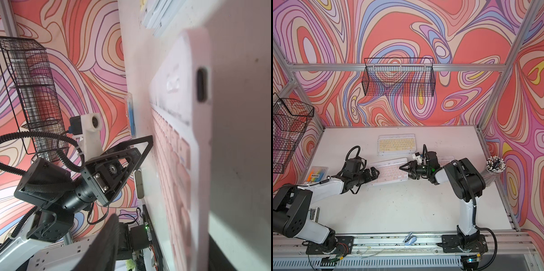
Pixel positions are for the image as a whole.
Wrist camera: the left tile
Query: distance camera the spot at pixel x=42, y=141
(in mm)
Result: about 651 mm
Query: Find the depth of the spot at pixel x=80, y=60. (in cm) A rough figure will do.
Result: about 63 cm
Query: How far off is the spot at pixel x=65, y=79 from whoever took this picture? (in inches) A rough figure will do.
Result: about 25 in
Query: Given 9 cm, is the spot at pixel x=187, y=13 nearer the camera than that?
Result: nope
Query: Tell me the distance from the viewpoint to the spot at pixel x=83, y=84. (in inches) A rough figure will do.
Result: about 26 in
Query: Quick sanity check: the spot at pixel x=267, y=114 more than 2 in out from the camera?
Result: yep
